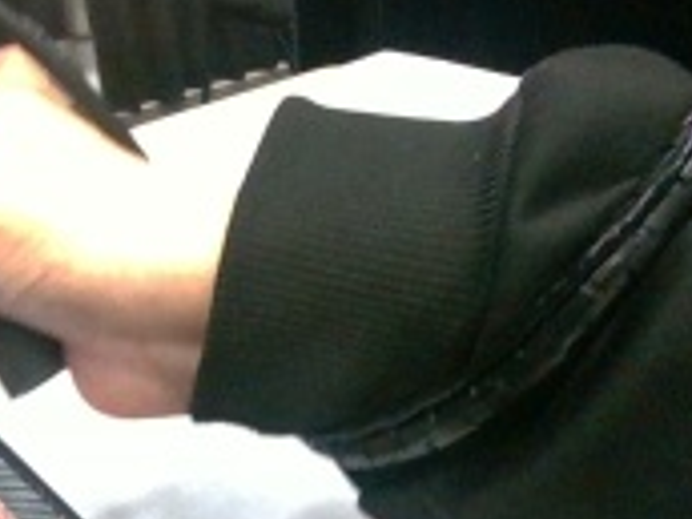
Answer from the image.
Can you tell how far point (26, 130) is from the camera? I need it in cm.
20.8 centimeters
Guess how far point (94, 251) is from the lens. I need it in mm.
186 millimeters
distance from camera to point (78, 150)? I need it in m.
0.204 meters
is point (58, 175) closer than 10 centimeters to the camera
nope
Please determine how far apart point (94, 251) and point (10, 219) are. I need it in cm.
2.1 centimeters
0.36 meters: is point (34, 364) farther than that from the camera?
nope
